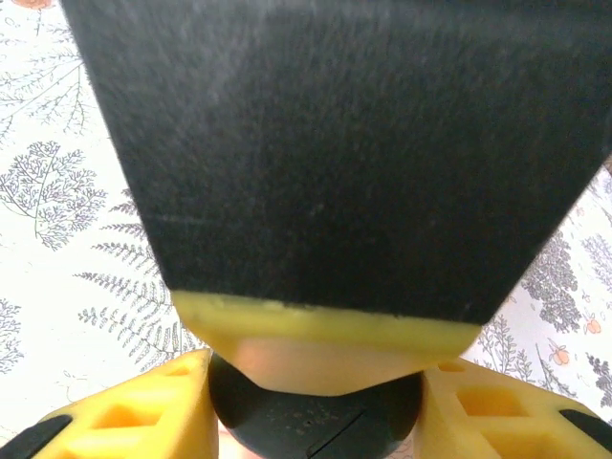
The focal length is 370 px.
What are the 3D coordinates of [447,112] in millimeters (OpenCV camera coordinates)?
(15, -12, 39)

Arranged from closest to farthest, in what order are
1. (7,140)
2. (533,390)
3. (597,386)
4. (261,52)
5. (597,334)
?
(261,52) < (533,390) < (7,140) < (597,386) < (597,334)

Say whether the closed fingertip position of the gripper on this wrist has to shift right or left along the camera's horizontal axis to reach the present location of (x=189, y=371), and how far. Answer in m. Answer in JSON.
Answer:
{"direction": "left", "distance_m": 0.027}

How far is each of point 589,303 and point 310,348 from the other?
372 mm

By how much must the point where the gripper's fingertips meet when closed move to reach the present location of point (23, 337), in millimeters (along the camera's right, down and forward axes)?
(-137, 16, 83)

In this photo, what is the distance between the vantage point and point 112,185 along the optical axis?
0.23m

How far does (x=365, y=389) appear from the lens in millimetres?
78

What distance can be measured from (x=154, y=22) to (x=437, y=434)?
0.07m

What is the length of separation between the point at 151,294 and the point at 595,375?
331 mm

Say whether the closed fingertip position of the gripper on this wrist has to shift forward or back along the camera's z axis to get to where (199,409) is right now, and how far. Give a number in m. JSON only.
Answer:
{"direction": "back", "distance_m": 0.026}

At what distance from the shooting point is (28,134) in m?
0.23

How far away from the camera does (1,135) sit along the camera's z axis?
22.2 cm

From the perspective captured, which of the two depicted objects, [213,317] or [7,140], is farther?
[7,140]

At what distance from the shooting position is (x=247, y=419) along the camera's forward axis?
3.26 inches

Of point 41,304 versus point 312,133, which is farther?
point 41,304

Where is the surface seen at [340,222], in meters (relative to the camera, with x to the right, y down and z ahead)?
(0.004, -0.001, 0.046)

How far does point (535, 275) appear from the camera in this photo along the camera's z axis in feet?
1.06

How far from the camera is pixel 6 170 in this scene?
0.21 metres

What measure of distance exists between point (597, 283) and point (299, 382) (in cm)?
39.0

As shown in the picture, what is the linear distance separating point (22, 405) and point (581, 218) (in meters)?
0.49

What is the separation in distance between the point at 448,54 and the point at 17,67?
314 mm

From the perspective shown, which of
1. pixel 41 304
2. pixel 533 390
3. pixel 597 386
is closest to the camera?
pixel 533 390

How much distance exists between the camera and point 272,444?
84 millimetres

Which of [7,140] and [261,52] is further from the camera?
[7,140]

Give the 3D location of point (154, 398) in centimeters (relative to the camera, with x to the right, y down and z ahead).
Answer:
(-3.0, 3.3, 7.1)

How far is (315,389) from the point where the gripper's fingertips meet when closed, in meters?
0.02

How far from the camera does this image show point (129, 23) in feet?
0.12
